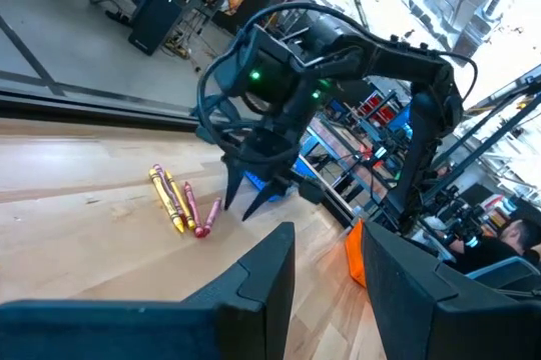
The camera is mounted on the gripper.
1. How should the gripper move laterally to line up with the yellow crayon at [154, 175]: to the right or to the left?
left
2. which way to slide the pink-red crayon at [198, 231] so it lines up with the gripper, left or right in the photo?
right
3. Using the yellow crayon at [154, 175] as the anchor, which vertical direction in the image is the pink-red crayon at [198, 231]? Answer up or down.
down
